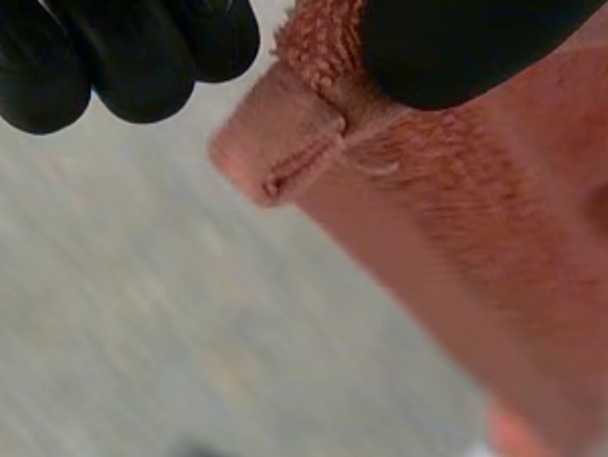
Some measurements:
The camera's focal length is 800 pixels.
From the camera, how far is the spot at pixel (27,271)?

Around 19.9 in.

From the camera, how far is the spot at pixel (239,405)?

Around 21.3 in.

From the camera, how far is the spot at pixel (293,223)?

Around 20.9 in.

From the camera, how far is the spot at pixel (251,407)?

Around 21.4 in.

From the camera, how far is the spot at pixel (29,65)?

Around 4.5 in.

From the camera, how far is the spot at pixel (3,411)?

Around 20.3 in.

